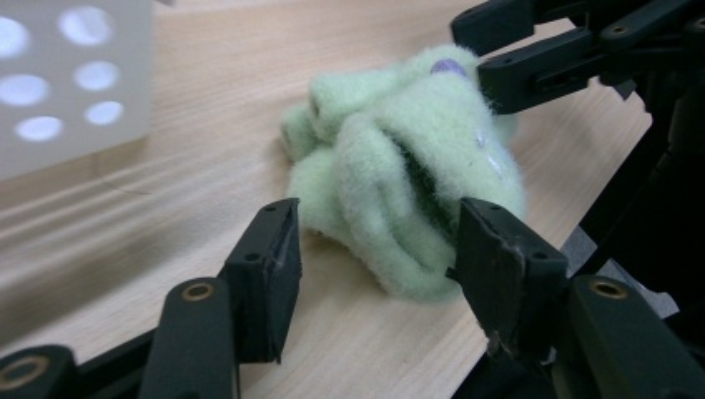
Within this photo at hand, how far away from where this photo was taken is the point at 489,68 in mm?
139

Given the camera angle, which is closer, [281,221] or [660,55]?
[281,221]

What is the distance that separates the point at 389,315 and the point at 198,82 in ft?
0.388

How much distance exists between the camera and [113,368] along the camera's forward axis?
0.059 meters

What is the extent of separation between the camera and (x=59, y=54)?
0.249ft

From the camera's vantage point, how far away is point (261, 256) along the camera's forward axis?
0.070m

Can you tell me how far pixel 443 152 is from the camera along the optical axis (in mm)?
109

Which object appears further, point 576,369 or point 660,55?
point 660,55

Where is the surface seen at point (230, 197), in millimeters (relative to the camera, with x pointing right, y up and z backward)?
(-44, 1, -129)

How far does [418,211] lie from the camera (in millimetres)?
117

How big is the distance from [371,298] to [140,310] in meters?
0.076

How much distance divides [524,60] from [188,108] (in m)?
0.129

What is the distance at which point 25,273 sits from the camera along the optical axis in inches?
3.74

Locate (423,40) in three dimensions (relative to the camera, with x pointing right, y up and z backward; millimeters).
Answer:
(45, 102, -231)

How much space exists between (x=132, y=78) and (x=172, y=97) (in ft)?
0.141

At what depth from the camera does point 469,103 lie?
11.9 centimetres

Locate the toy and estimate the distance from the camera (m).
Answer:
(408,167), 0.112 m

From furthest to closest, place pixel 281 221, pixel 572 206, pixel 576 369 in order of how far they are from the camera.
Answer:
pixel 572 206, pixel 281 221, pixel 576 369
